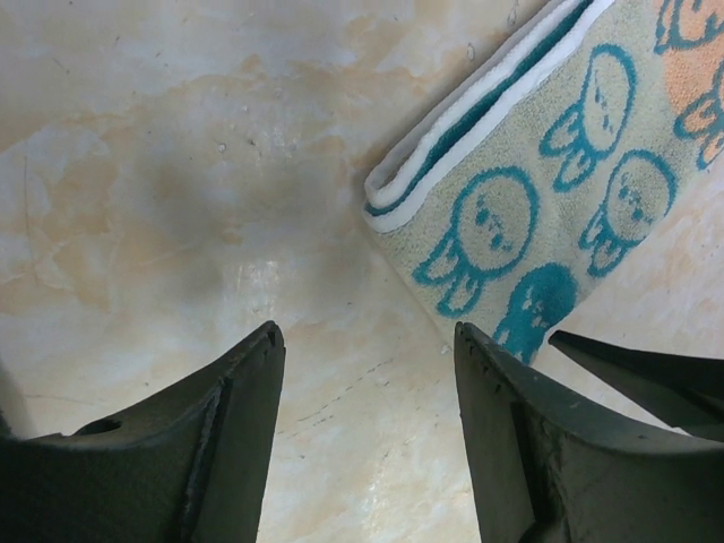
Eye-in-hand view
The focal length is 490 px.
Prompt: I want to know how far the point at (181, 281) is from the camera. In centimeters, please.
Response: Estimated at 16 cm.

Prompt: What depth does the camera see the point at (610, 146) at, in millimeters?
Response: 228 mm, roughly.

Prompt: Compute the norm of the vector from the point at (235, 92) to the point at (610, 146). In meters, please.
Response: Somewhere around 0.18 m.

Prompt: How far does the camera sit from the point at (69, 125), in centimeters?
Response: I'd estimate 13 cm.

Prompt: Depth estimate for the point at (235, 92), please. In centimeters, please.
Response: Depth: 15 cm.

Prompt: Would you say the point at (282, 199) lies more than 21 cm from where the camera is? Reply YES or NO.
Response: NO

